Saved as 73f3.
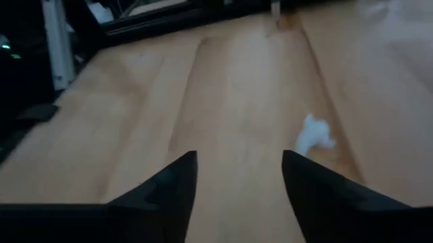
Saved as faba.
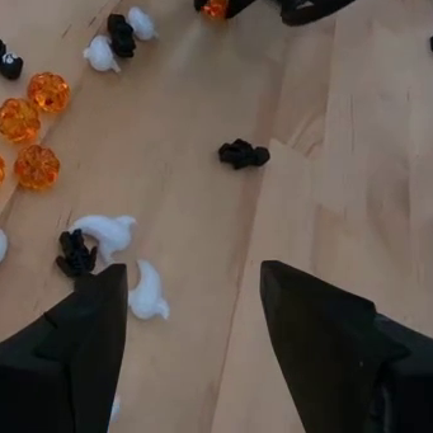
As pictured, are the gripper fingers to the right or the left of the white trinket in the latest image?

right

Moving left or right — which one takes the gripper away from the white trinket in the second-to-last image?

left

